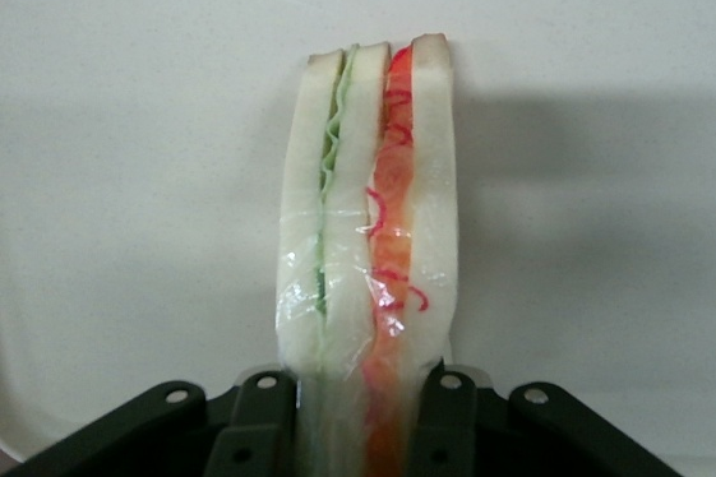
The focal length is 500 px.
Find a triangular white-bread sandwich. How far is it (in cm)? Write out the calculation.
Location: (366, 263)
Edge pixels: (280, 258), (456, 258)
Apparent size = 456 - 280 = 176 px
True size ~ 4.4 cm
Distance = focal length * true size / apparent size = 500 * 4.4 / 176 = 12.5 cm
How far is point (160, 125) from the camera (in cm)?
18.1
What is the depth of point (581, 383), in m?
0.208
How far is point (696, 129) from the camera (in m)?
0.174
